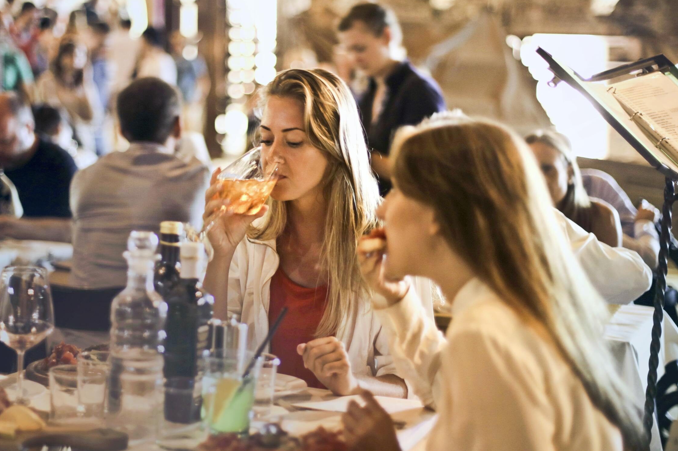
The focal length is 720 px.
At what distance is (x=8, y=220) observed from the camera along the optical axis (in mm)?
3310

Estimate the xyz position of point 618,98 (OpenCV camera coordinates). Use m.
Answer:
(0.81, -0.37, 2.08)

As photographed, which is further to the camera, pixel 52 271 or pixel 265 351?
pixel 52 271

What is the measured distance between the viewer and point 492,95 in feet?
27.0

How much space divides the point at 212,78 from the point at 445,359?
9.07m

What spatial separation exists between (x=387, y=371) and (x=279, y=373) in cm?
32

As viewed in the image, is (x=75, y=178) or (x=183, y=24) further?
(x=183, y=24)

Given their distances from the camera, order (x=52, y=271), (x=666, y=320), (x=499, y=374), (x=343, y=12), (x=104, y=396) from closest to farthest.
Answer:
(x=499, y=374) < (x=104, y=396) < (x=666, y=320) < (x=52, y=271) < (x=343, y=12)

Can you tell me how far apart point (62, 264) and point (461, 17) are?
6588mm

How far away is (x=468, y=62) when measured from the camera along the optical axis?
845cm

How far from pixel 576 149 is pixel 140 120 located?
5.96 m

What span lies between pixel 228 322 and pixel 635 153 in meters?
6.96

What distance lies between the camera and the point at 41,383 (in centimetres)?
138

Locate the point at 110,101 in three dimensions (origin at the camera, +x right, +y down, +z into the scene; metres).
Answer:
(-2.57, -1.40, 8.02)

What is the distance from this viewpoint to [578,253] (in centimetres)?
245

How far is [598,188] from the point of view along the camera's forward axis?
4.10 metres

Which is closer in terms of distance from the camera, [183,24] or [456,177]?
[456,177]

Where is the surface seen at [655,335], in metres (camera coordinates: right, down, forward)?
(0.97, 0.33, 2.20)

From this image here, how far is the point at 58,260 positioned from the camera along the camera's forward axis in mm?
3428

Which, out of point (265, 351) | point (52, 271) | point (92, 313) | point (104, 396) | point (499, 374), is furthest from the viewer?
point (52, 271)

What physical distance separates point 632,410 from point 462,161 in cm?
44

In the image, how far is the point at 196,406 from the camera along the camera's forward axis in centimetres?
114

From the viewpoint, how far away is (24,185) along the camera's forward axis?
3.78 meters
